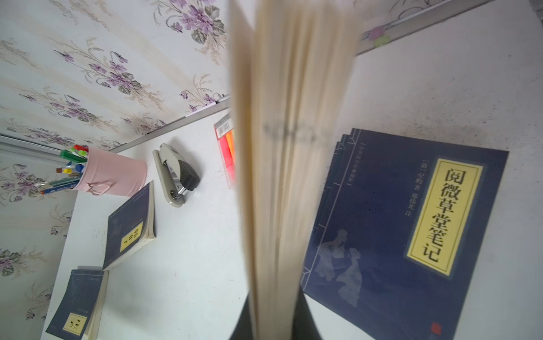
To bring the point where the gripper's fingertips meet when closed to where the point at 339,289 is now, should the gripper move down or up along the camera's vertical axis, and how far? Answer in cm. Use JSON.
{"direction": "down", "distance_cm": 6.3}

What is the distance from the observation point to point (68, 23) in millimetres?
290

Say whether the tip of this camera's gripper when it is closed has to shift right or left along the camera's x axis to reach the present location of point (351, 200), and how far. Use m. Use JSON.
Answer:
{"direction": "right", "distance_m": 0.085}

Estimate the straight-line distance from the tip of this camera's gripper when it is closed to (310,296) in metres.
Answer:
0.145

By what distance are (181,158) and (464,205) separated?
1.399 feet

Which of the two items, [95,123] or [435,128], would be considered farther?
[95,123]

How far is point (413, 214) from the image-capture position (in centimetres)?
17.0

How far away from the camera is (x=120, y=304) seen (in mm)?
399

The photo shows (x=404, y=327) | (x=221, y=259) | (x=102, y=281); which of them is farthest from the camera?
(x=102, y=281)

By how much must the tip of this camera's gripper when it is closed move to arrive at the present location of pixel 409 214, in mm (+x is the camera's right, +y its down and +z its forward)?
(124, -13, 76)

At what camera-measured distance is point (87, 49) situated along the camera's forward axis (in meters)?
0.329

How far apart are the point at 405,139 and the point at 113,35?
0.441 meters

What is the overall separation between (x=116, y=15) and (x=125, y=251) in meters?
0.410

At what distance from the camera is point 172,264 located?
0.354 m

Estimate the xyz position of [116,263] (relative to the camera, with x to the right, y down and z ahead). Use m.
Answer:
(-0.351, 0.199, 0.432)

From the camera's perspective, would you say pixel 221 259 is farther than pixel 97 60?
No

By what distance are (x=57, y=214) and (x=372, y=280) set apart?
985 millimetres

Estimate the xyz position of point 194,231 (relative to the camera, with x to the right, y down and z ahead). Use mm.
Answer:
(-140, 106, 346)

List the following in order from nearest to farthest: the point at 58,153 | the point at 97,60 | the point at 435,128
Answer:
the point at 435,128
the point at 97,60
the point at 58,153

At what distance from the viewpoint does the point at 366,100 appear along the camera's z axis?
25.4 cm

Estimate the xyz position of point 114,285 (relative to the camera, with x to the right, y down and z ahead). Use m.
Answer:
(-0.348, 0.240, 0.422)

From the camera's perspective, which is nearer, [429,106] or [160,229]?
[429,106]

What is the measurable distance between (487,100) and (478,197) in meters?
0.115

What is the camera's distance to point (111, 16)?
0.922 ft

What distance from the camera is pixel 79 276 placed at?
1.637 ft

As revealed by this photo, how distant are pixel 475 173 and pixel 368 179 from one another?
7.8 cm

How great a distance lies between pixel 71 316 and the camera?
465mm
